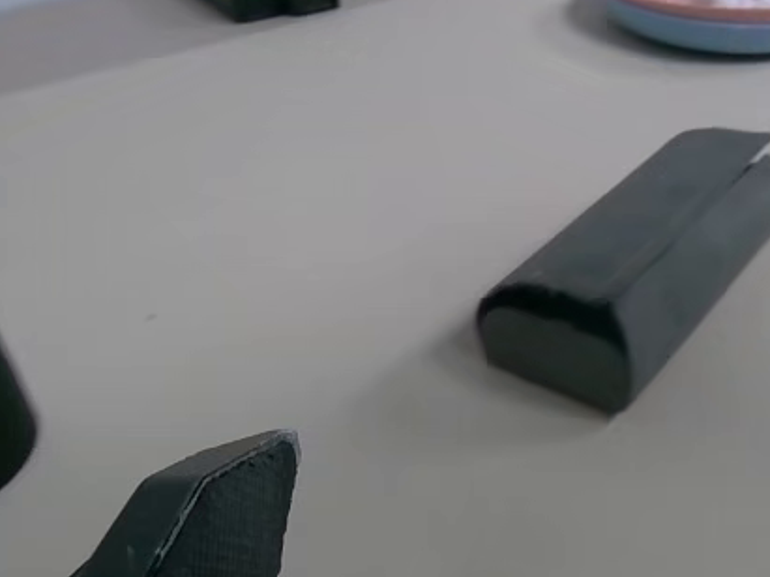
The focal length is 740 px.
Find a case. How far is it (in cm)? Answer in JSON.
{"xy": [639, 272], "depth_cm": 23.3}
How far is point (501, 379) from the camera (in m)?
0.252
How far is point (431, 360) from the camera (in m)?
0.259
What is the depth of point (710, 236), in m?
0.265
